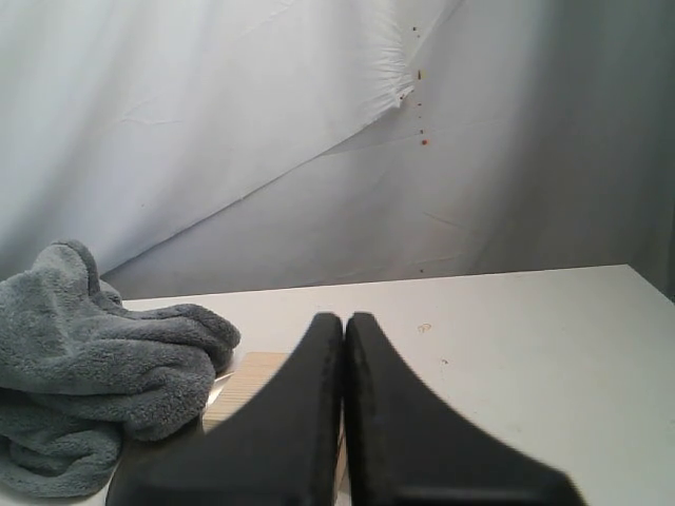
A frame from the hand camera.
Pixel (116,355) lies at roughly 16.8 inches from the camera.
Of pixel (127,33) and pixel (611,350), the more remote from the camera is pixel (127,33).
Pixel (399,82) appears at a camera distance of 33.9 inches.
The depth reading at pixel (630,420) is 16.7 inches.
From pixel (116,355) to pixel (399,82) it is 24.6 inches.
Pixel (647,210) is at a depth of 35.7 inches.
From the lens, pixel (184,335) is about 18.7 inches away.
